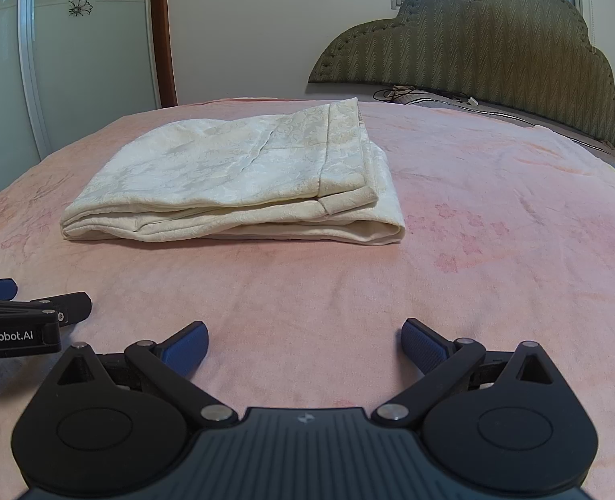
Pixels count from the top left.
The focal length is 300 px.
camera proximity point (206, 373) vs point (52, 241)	point (206, 373)
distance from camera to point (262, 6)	41.3 inches
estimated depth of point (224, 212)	7.6 inches
